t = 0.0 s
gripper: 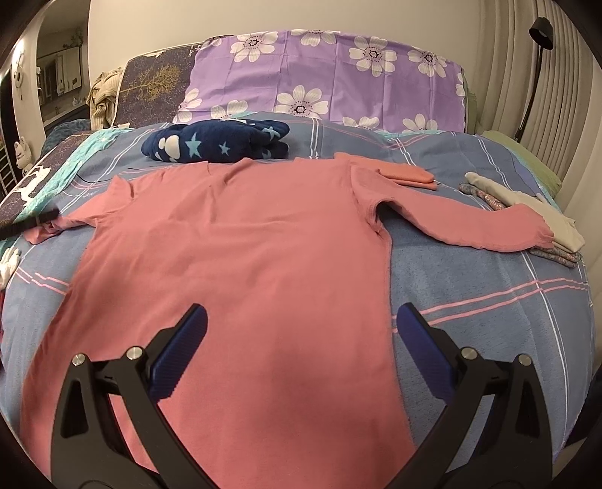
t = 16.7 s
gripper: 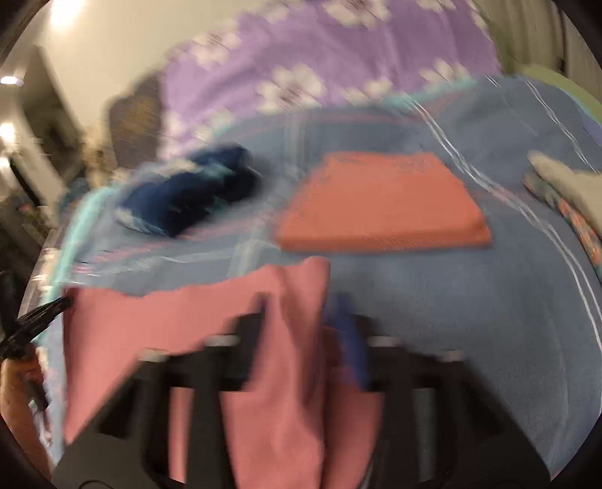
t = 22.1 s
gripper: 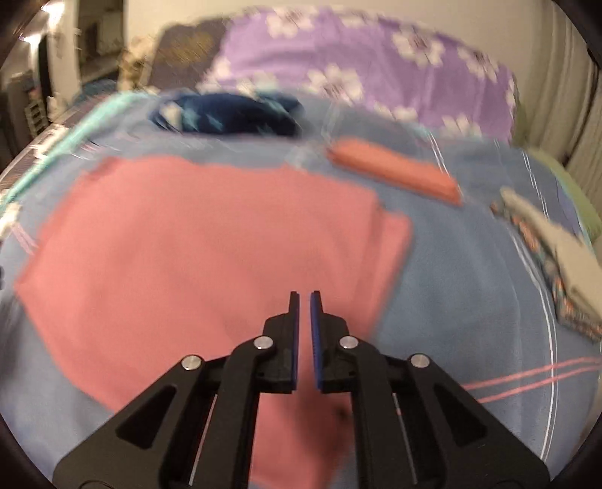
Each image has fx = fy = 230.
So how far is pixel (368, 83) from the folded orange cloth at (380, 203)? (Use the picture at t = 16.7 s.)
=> About 65.7 cm.
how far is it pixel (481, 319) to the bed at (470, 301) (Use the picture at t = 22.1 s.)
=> The distance is about 1.9 cm.
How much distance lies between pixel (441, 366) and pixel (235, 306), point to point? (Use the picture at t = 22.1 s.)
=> 15.6 cm or so.
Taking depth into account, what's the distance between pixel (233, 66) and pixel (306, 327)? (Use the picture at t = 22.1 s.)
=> Looks like 112.9 cm.
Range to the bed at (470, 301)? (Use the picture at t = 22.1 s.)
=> Approximately 15.6 cm.
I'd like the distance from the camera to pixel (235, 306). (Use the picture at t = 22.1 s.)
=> Close to 15.3 cm.
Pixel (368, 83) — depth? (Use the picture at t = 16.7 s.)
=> Estimated at 63.1 cm.
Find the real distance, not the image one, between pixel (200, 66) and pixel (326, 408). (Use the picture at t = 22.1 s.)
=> It's about 129.8 cm.
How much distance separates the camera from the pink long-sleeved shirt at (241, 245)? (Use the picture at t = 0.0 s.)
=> It's about 25.2 cm away.
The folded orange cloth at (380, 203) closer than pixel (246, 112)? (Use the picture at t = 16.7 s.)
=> Yes.
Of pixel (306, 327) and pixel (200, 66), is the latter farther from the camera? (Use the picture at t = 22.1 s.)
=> Yes.
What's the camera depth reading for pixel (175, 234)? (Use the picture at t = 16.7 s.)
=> Pixel (175, 234) sits about 29.5 cm away.
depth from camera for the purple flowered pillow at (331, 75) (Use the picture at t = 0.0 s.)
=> 88.8 cm or so.
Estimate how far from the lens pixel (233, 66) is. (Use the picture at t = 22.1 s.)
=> Around 81.9 cm.
